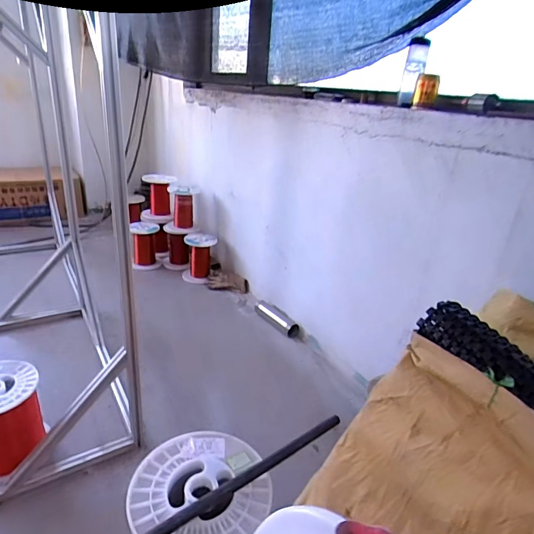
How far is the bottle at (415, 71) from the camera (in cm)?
112.6
